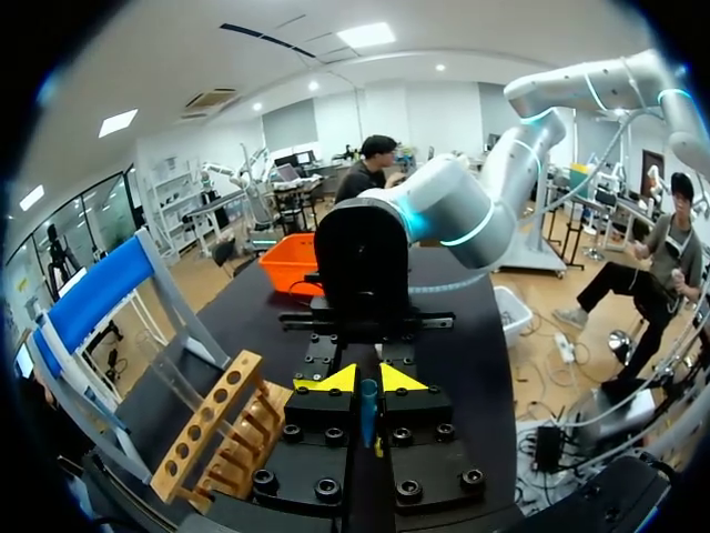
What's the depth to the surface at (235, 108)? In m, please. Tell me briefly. 3.25 m.
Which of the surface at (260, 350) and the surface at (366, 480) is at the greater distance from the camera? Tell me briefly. The surface at (260, 350), I'd say.
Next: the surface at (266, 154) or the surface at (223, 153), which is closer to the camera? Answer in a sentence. It looks like the surface at (266, 154) is nearer.
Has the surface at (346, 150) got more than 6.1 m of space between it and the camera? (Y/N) N
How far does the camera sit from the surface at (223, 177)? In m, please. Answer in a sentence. Its depth is about 4.20 m.
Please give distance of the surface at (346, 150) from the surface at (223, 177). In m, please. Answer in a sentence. My estimate is 2.82 m.
